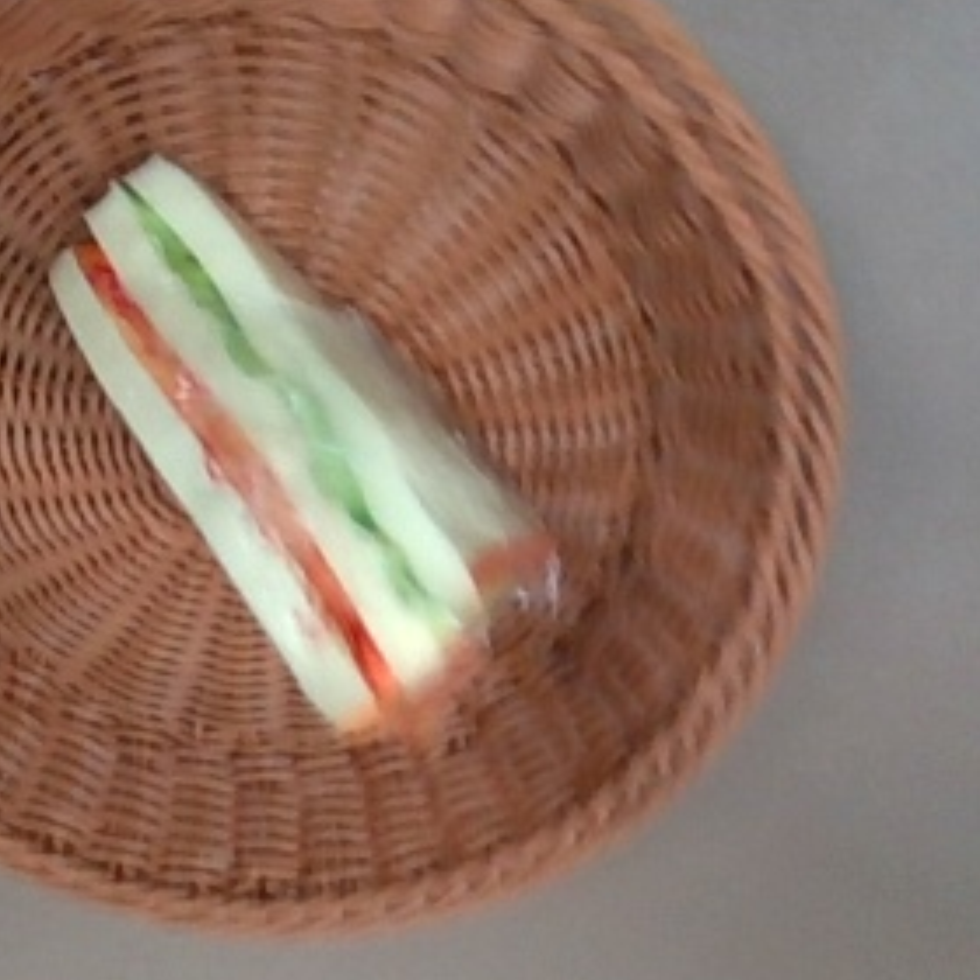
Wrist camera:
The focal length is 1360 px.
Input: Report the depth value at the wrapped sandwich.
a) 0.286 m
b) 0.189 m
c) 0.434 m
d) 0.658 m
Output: a) 0.286 m
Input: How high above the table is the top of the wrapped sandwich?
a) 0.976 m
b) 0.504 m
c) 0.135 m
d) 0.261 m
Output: c) 0.135 m
